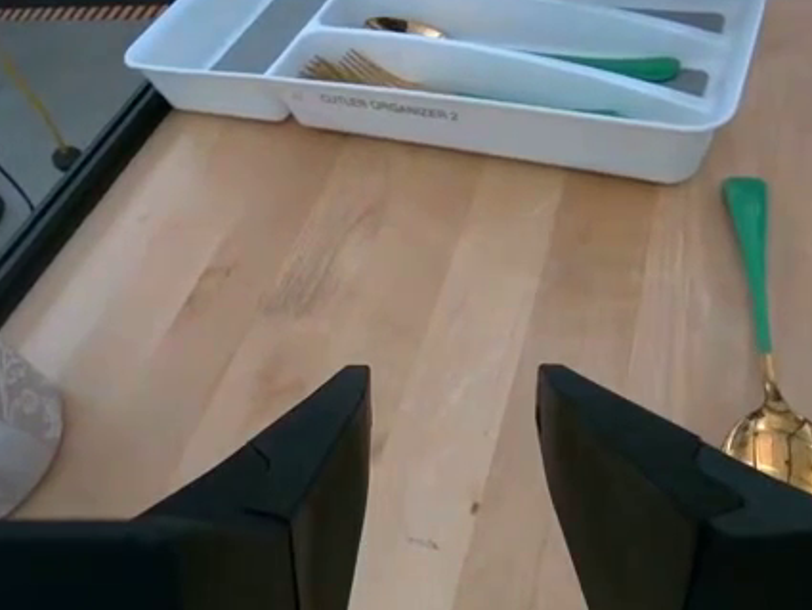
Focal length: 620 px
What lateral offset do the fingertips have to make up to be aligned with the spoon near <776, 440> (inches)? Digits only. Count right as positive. 5
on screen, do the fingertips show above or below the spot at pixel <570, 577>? above
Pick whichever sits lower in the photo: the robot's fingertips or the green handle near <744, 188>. the robot's fingertips
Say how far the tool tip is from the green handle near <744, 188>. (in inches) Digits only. 10
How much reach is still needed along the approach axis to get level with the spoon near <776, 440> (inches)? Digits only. 4
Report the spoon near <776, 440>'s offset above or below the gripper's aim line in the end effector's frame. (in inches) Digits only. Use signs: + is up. -3
